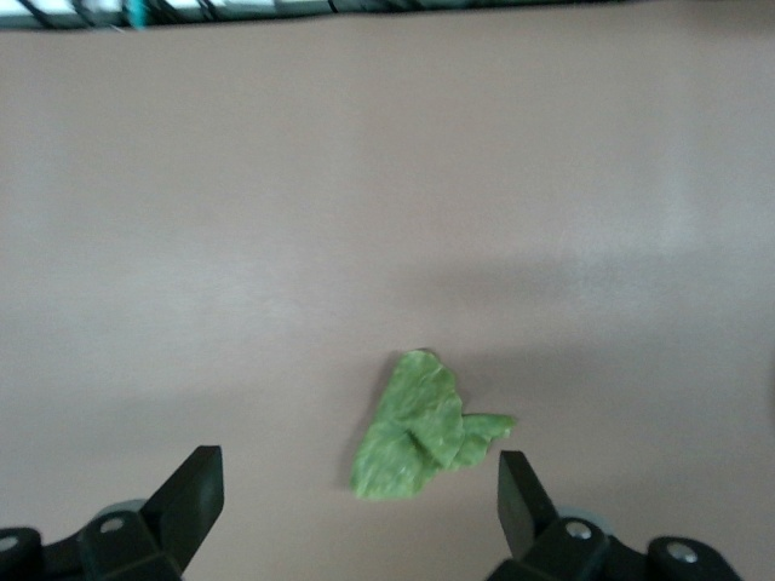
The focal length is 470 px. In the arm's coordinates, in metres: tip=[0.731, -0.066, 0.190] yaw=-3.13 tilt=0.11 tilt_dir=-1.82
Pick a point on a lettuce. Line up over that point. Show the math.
Lettuce: pixel (424, 430)
Spot straight below the gripper: (371, 381)
Error right in the image ≈ 0.039 m
Error up in the image ≈ -0.033 m
Image right, in the arm's axes = (cos(yaw), sin(yaw)) = (cos(-3.13), sin(-3.13)) = (-1.000, -0.012)
Image up, in the arm's axes = (-sin(yaw), cos(yaw)) = (0.012, -1.000)
Move = error right × image right + error up × image up = 0.039 × (-1.000, -0.012) + (-0.033) × (0.012, -1.000) = (-0.039, 0.033) m
New position = tip + move = (0.731, -0.066) + (-0.039, 0.033) = (0.692, -0.033) m
Length of the move = √((-0.039)² + 0.033²) = 0.051 m
Lined up before moving (within 0.02 m)? 0.051 ≥ 0.02, so no
